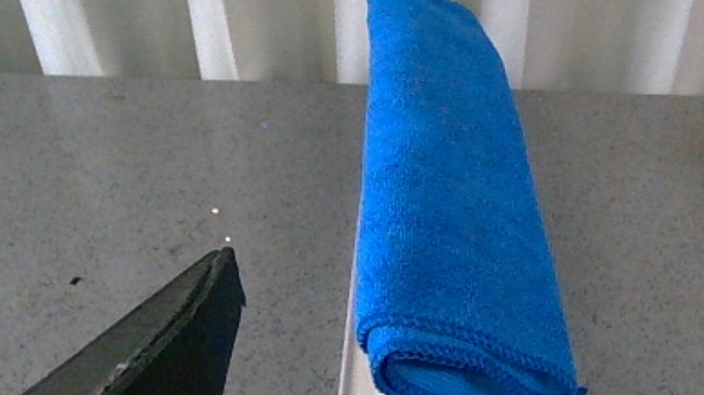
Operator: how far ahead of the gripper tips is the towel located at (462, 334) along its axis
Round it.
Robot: 12 centimetres
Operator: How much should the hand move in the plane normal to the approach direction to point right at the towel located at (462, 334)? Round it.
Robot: 1 centimetre left / 13 centimetres down
